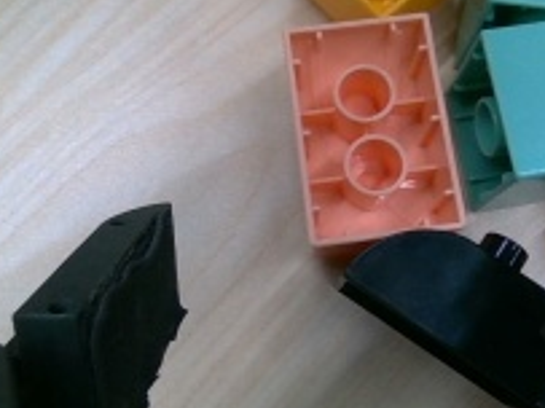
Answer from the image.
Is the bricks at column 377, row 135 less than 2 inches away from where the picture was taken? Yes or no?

No.

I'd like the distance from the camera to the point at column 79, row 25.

It's about 6.2 inches away.

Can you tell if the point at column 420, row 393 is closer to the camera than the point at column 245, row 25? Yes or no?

Yes.

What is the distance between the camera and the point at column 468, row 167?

Around 5.5 inches.

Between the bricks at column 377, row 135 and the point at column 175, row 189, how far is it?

Best guess: 2.1 inches.

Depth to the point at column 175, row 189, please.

That's 5.7 inches.

